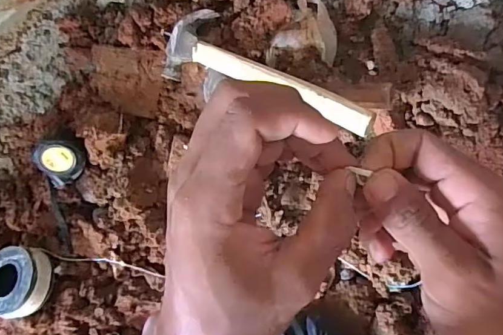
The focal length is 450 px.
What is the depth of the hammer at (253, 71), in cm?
52.3
